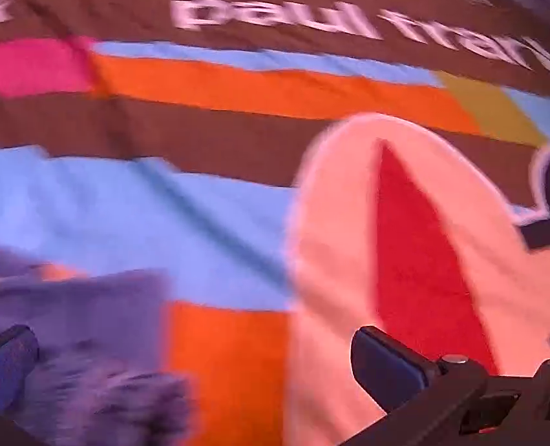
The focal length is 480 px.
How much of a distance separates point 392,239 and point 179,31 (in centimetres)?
24.5

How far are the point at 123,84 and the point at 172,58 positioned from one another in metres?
0.048

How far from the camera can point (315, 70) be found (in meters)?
0.326

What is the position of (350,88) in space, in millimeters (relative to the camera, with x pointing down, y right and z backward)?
(-89, 52, -314)

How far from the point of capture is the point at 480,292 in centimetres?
20.3

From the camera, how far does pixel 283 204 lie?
230mm

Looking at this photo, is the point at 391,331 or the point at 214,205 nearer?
the point at 391,331

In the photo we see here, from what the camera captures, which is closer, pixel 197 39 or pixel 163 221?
pixel 163 221

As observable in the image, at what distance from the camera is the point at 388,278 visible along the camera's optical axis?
0.204 meters

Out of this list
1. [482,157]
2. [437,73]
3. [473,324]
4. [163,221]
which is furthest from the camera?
[437,73]

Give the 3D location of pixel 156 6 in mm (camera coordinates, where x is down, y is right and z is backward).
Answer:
(-195, -101, -394)

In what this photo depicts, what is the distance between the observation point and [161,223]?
0.698 feet

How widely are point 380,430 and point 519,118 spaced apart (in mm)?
313

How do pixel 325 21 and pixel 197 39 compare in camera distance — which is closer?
pixel 197 39

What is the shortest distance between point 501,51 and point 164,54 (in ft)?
0.989

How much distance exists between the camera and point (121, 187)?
0.739 feet

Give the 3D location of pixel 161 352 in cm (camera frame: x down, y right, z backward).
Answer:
(4.5, -3.8, -15.9)

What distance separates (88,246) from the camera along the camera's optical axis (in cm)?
19.8

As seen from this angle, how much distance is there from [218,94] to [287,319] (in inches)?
6.44

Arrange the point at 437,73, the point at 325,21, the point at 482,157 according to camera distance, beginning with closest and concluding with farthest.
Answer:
the point at 482,157 → the point at 437,73 → the point at 325,21

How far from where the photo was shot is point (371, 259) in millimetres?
211

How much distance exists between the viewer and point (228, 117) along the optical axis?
0.905ft

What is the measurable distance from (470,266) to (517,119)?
15.9cm
